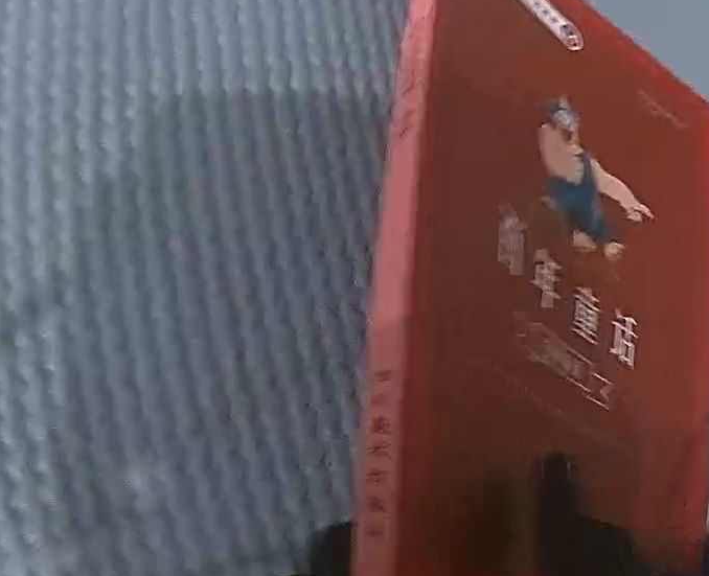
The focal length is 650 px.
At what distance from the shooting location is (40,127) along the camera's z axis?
125 mm

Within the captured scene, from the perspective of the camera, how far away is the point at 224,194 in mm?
141

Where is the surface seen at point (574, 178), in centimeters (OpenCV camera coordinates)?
(6.3, -3.2, 17.8)

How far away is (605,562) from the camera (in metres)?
0.083

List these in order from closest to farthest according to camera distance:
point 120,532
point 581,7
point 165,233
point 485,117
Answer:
point 120,532 → point 165,233 → point 485,117 → point 581,7

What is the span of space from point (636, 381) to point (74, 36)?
176mm

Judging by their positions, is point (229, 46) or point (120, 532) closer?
point (120, 532)

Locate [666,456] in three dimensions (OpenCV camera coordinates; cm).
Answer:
(9.3, 5.1, 17.4)

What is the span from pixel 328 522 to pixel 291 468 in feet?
0.047

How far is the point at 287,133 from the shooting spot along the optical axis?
15.2 cm

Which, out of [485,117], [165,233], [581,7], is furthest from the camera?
[581,7]

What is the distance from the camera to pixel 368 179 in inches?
6.27

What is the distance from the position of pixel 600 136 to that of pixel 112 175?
0.475 feet

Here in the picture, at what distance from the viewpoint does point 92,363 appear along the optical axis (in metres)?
0.120

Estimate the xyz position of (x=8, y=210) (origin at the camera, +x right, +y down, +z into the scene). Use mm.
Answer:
(-72, -16, 118)

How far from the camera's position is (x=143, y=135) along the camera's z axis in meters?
0.136

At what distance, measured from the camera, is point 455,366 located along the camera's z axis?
0.439 ft

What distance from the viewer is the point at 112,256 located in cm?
12.7

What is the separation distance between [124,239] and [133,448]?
0.138 feet

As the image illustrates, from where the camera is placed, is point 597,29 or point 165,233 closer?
point 165,233

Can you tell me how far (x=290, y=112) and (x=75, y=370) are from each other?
0.257ft

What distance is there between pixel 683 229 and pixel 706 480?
88mm

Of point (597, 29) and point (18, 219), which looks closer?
point (18, 219)
